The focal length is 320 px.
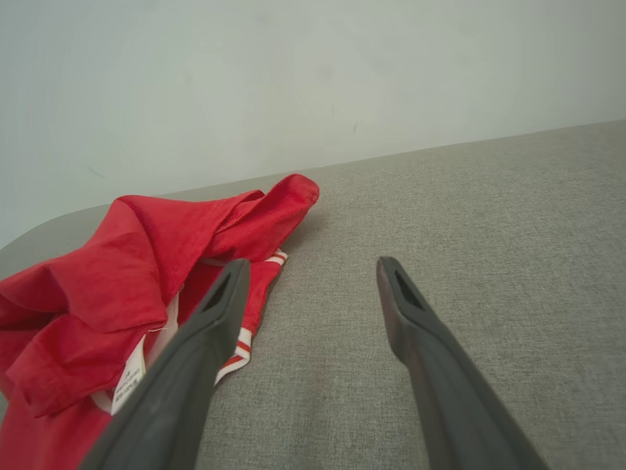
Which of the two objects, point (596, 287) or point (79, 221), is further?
point (79, 221)

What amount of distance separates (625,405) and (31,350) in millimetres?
285

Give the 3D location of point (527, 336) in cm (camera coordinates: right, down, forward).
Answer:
(10.9, 5.2, 15.7)

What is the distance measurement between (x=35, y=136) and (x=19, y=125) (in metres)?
0.037

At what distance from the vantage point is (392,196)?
11.59 inches

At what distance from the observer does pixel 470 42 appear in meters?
0.434

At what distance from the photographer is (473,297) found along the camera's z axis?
0.598ft

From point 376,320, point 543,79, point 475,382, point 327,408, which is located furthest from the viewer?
point 543,79

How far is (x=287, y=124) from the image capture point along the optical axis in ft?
1.801

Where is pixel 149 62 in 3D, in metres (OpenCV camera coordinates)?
(-0.273, -0.287, 0.533)

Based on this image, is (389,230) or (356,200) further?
(356,200)

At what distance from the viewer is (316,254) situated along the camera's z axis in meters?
0.248

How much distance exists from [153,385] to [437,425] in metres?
0.057

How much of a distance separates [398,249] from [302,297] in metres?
0.077

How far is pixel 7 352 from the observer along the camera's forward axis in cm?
20.0

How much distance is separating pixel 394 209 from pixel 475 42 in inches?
13.20

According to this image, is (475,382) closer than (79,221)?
Yes

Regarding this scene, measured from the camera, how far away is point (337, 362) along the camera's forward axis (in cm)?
17.5

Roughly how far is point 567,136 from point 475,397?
0.388 m

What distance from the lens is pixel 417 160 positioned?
357 millimetres

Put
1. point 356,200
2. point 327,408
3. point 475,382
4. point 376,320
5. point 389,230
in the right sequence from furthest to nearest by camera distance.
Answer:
point 356,200 → point 389,230 → point 376,320 → point 327,408 → point 475,382

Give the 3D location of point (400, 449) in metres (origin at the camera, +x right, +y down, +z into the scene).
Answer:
(0.038, 0.094, 0.137)

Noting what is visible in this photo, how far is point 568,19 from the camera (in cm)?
39.5
